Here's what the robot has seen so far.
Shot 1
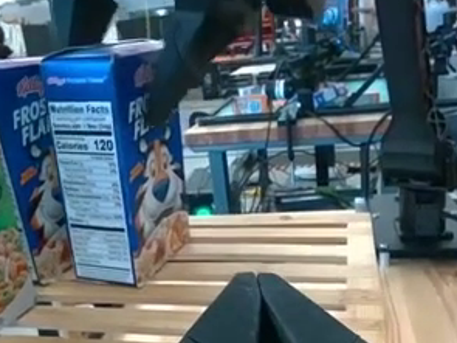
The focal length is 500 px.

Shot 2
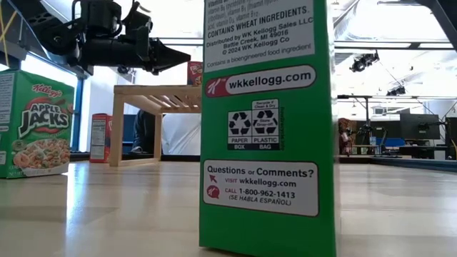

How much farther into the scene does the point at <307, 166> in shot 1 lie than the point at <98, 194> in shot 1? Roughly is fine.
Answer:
111 inches
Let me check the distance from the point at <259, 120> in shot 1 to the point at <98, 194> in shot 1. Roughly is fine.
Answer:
59 inches
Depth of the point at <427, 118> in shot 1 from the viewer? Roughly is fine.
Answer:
23 inches
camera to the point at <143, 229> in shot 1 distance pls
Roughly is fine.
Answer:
10 inches
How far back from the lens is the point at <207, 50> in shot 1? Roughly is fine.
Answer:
10 inches
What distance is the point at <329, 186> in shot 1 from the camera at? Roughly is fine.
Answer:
112 inches
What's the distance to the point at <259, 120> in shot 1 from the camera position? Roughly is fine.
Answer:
68 inches
